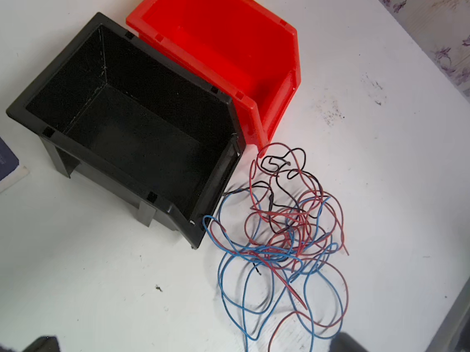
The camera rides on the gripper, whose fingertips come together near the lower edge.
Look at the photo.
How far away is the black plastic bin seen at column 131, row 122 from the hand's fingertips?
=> The gap is 25.2 centimeters.
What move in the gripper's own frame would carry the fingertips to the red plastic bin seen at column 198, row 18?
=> Head 0.5 centimeters to the right, 10.7 centimeters up and 32.8 centimeters forward.
